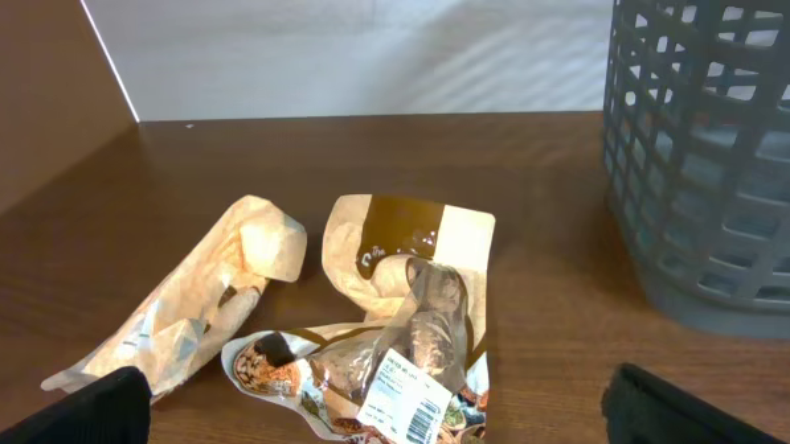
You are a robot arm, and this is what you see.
Prompt: If the brown-and-cream pouch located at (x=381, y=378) were pushed straight toward the foil packet located at (x=172, y=336), which way would it move from the camera's view, left or right?
Response: Left.

Prompt: Which of the two gets the larger horizontal pixel coordinate, the foil packet located at (x=172, y=336) or the brown-and-cream pouch?
Response: The brown-and-cream pouch.

